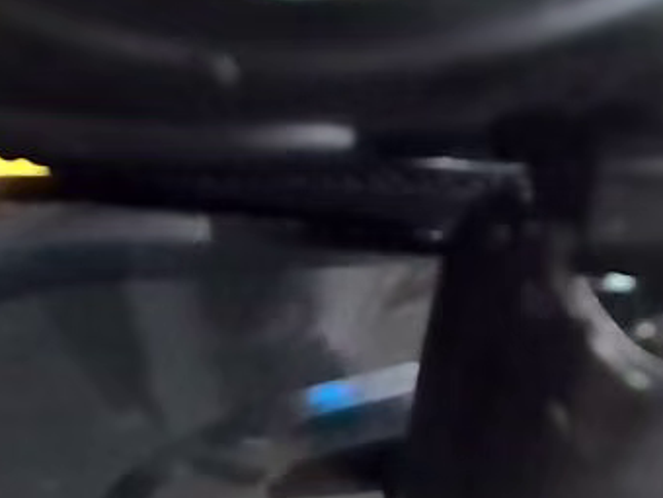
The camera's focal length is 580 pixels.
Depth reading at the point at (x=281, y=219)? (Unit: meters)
It's about 0.07 m away.
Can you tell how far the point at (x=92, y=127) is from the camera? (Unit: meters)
It's roughly 0.06 m from the lens.
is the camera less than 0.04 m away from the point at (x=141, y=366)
No.
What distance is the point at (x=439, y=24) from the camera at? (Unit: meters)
It's 0.05 m away.
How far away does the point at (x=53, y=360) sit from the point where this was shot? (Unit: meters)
0.08 m from the camera.
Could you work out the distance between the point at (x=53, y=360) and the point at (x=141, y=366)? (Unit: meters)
It's about 0.01 m.
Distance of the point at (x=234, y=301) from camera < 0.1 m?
Yes.
